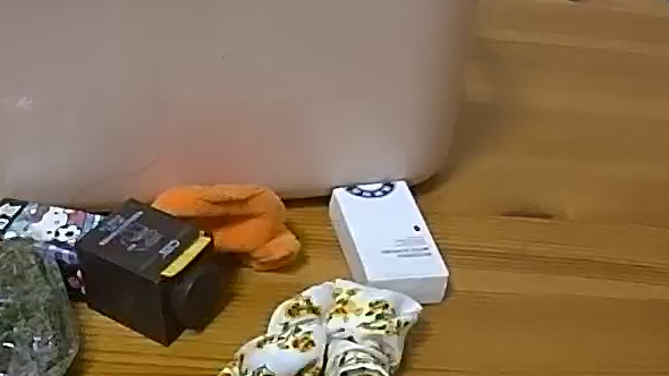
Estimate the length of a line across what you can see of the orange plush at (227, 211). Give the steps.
Actual size: about 5.1 cm
Endpoints: (179, 187), (300, 248)
Size in pixels = sqrt((300 - 179)^2 + (248 - 187)^2) = 136 px
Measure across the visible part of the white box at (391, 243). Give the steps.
Actual size: about 3.5 cm
Endpoints: (345, 259), (429, 231)
Size in pixels = sqrt((429 - 345)^2 + (259 - 231)^2) = 89 px
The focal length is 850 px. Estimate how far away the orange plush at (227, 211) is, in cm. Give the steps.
Distance = focal length * actual size / size in pixels = 850 * 5.1 / 136 = 31.9 cm
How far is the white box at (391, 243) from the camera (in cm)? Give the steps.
Distance = focal length * actual size / size in pixels = 850 * 3.5 / 89 = 33.4 cm
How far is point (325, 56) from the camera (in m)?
0.302
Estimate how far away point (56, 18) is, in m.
0.278
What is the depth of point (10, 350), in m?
0.274
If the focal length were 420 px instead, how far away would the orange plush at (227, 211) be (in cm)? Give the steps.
Distance = focal length * actual size / size in pixels = 420 * 5.1 / 136 = 15.8 cm
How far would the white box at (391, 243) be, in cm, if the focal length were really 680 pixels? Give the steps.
Distance = focal length * actual size / size in pixels = 680 * 3.5 / 89 = 26.7 cm
